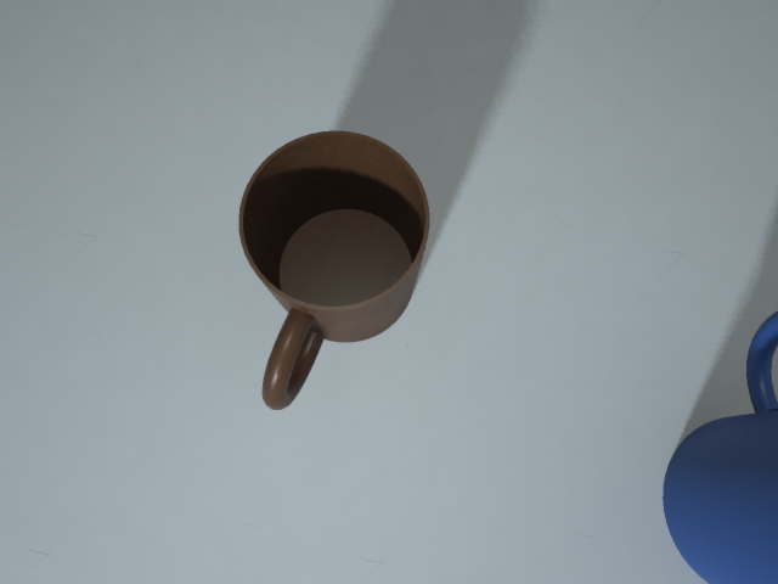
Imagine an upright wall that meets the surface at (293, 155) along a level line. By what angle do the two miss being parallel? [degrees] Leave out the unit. 0
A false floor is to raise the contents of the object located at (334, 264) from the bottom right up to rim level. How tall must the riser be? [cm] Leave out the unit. 8
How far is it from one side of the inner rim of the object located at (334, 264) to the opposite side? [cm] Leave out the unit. 7
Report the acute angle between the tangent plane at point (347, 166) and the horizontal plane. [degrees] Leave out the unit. 90
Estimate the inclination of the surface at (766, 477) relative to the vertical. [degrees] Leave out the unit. 0
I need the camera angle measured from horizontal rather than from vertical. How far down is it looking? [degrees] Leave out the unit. 77
